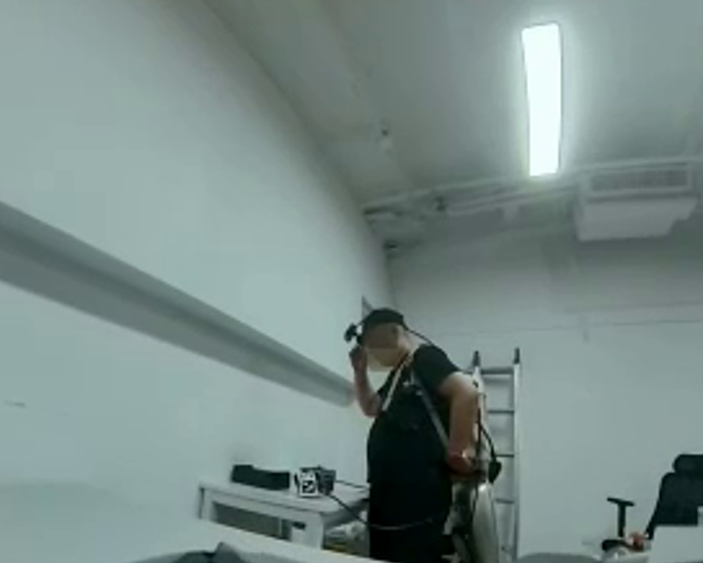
4 metres: is point (x=306, y=298) farther than that from the camera? Answer yes or no.
No
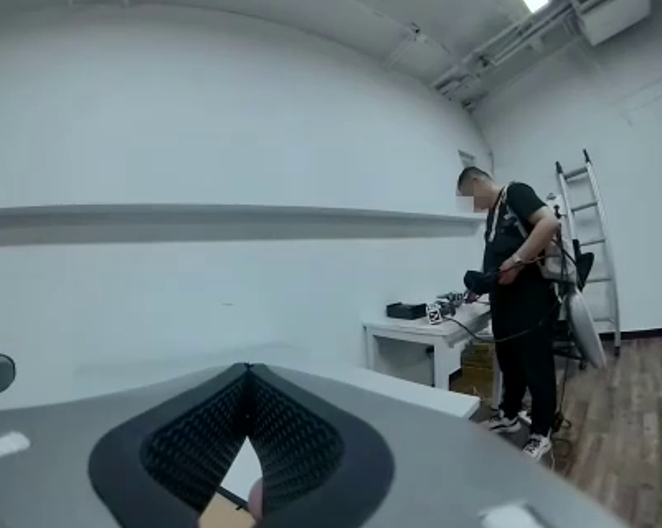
0.38 metres: is point (x=142, y=263) farther than that from the camera? Answer yes or no.
Yes
